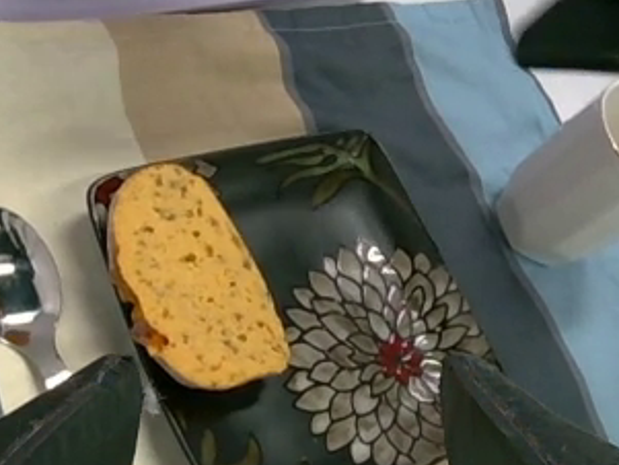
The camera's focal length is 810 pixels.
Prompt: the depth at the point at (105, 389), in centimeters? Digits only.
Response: 12.5

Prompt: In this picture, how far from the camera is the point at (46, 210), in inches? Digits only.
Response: 15.4

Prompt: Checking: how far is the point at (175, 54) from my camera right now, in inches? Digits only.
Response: 18.2

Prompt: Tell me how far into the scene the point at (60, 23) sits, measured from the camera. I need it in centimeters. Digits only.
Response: 42.9

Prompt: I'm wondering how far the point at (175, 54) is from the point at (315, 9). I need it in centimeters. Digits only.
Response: 12.0

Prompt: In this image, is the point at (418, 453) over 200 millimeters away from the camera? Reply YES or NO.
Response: YES.

